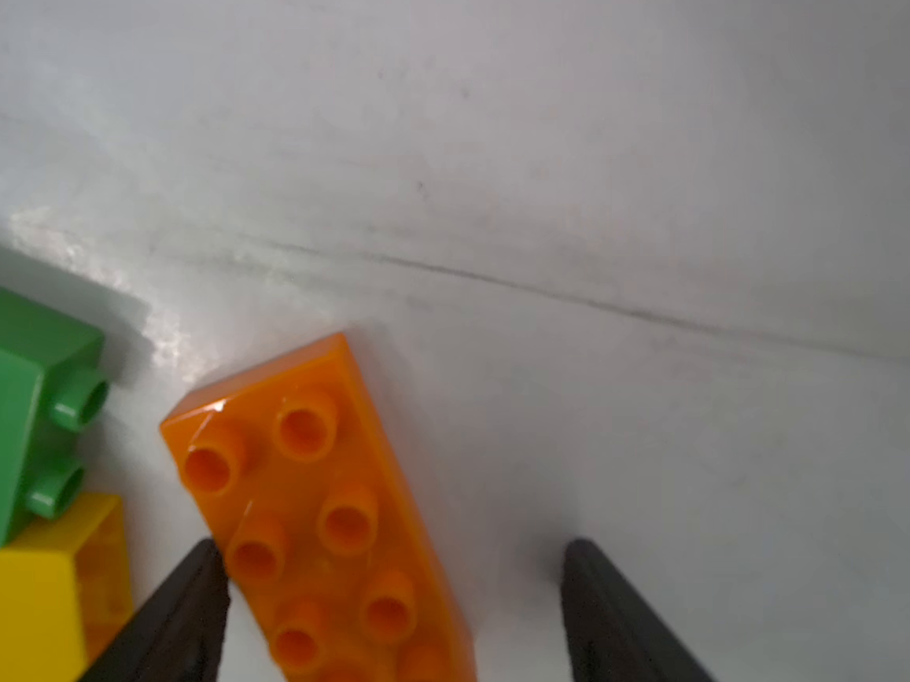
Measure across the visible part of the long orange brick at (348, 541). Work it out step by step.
Physical span ≈ 3.0 cm
Opposite edges: (239, 588), (419, 512)
Apparent span = √((419 - 239)² + (588 - 512)²) = 195 px
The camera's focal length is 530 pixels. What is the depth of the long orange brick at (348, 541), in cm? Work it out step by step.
Distance from the camera = focal length · physical span / apparent span = 530 · 3.0 / 195 = 8.2 cm
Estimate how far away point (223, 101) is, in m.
0.08
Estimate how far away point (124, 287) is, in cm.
9.0
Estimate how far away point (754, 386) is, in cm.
8.9
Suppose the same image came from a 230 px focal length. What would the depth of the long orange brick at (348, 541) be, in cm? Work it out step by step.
Distance from the camera = focal length · physical span / apparent span = 230 · 3.0 / 195 = 3.5 cm
